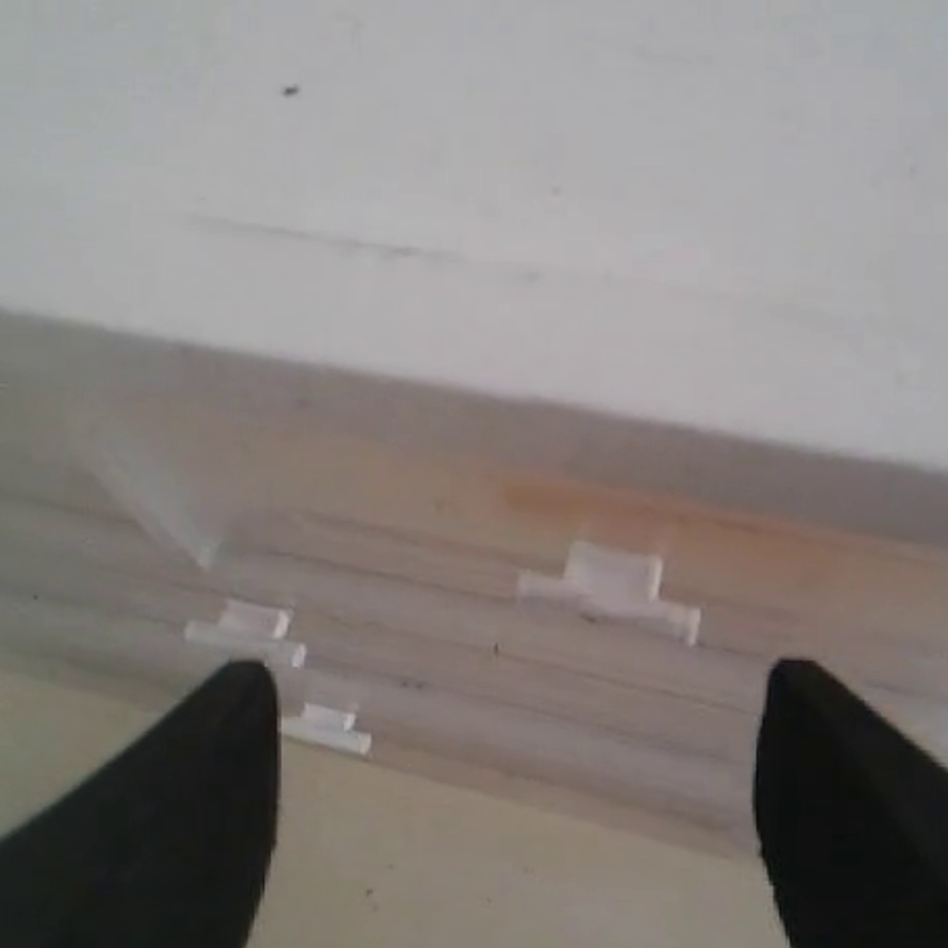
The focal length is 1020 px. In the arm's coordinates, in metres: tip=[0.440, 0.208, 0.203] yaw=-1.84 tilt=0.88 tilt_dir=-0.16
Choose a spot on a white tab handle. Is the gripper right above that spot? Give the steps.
White tab handle: at (611, 586)
Where the gripper would land: (600, 921)
Offset right in the image ≈ 0.010 m
Offset up in the image ≈ 0.030 m
Image right, in the arm's axes = (cos(yaw), sin(yaw)) = (cos(-1.84), sin(-1.84)) = (-0.266, -0.964)
Image up, in the arm's axes = (-sin(yaw), cos(yaw)) = (0.964, -0.266)
Move = offset right × image right + offset up × image up = 0.010 × (-0.266, -0.964) + 0.030 × (0.964, -0.266) = (0.026, -0.018) m
Target = tip + move = (0.440, 0.208) + (0.026, -0.018) = (0.466, 0.190) m
Distance to move = √(0.026² + (-0.018)²) = 0.032 m
Lined up (within 0.02 m)? 0.032 ≥ 0.02, so no
